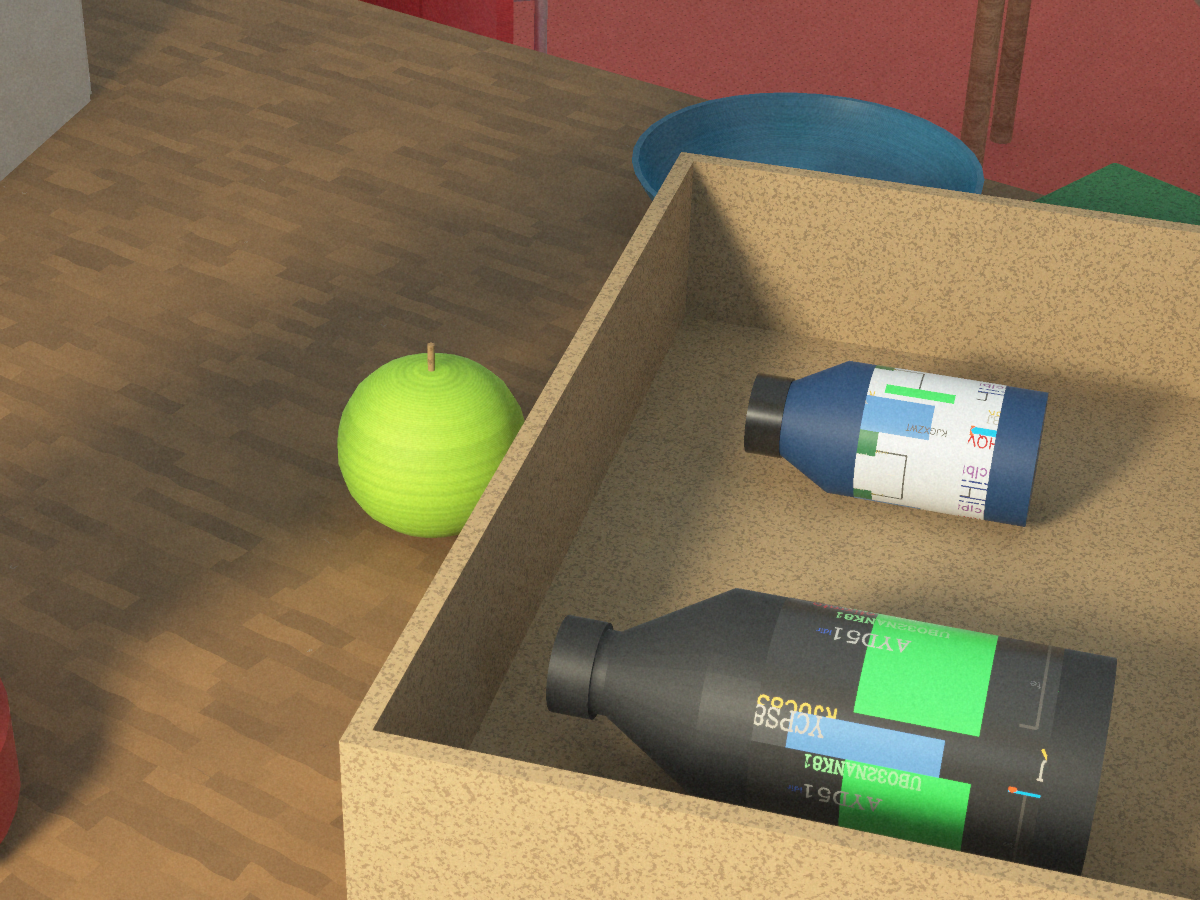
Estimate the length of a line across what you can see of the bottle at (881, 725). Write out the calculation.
Physical span ~ 16.3 cm
Endpoints: (550, 662), (1101, 767)
Apparent span = sqrt((1101 - 550)**2 + (767 - 662)**2) = 561 px
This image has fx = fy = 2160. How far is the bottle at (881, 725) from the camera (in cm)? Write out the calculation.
Depth = focal length * physical span / apparent span = 2160 * 16.3 / 561 = 62.8 cm
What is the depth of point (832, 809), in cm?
61.8
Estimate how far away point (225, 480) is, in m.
0.801
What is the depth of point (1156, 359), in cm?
85.9
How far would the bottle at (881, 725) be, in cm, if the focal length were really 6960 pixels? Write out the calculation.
Depth = focal length * physical span / apparent span = 6960 * 16.3 / 561 = 202.2 cm
